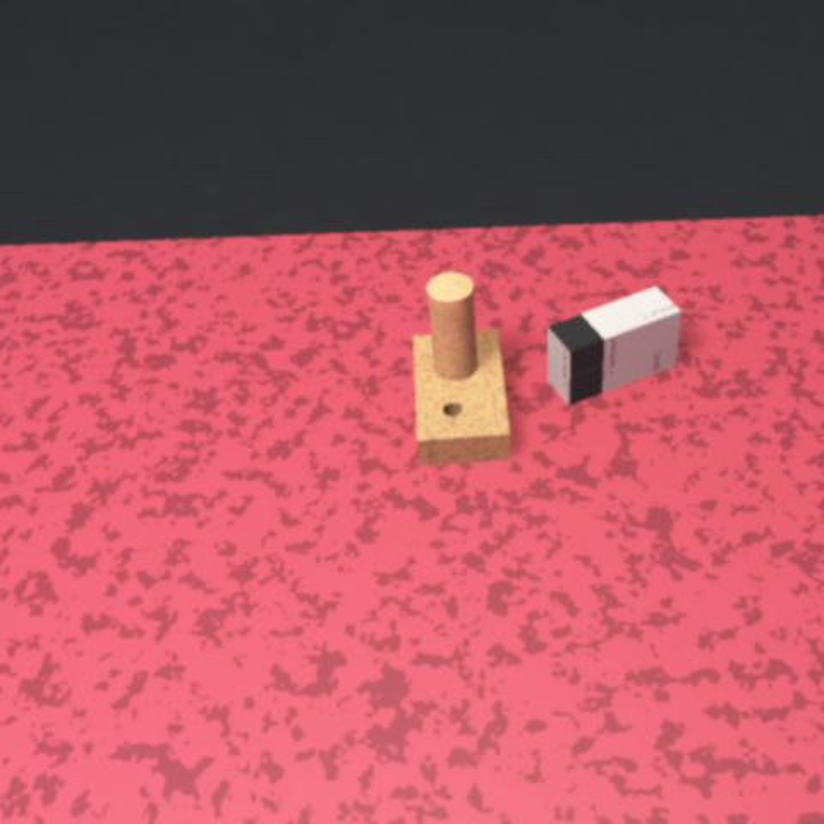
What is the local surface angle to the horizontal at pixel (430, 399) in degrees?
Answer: approx. 0°
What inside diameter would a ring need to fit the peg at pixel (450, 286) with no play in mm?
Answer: approx. 22 mm
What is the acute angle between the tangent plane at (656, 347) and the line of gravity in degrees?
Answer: approx. 0°
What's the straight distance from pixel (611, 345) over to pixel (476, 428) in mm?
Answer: approx. 80 mm
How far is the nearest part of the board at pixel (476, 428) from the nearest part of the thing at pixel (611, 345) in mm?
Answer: approx. 23 mm
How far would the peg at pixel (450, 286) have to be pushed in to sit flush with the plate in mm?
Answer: approx. 51 mm
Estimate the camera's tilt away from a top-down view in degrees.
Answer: approx. 46°
